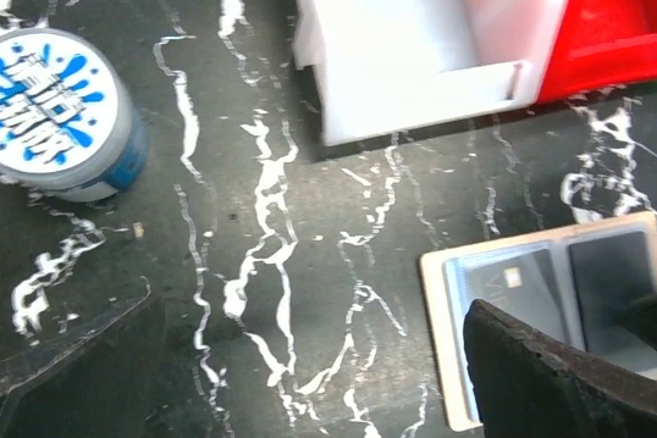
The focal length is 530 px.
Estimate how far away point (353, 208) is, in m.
0.30
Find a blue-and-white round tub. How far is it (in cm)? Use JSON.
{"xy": [44, 109], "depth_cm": 21.3}
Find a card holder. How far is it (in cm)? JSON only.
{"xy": [513, 280], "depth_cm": 31.3}
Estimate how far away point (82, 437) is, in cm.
9.7
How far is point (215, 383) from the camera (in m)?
0.29
